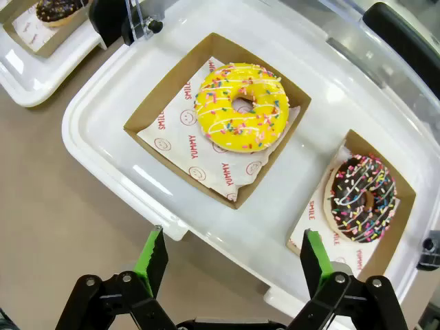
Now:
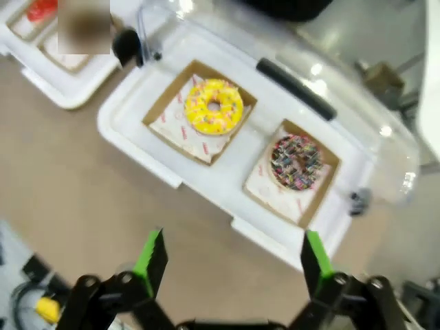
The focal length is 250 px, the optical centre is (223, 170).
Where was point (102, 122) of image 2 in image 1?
[68, 127]
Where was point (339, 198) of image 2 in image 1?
[406, 245]
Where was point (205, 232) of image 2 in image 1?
[223, 303]
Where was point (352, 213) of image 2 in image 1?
[421, 266]
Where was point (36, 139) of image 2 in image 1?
out of view
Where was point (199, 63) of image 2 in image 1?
[219, 39]
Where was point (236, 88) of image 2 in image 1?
[279, 78]
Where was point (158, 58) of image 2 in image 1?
[156, 31]
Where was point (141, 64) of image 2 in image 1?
[130, 39]
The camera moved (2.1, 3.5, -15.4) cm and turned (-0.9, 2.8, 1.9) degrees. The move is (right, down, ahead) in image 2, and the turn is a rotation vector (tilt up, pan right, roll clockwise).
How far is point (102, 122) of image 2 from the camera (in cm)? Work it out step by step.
Same point in image 1: (68, 127)
Lens distortion: too large to triangulate
Depth by eye ~ 36.2 cm
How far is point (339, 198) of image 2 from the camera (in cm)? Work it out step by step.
Same point in image 1: (406, 245)
Lens distortion: too large to triangulate
Depth by eye ~ 42.8 cm
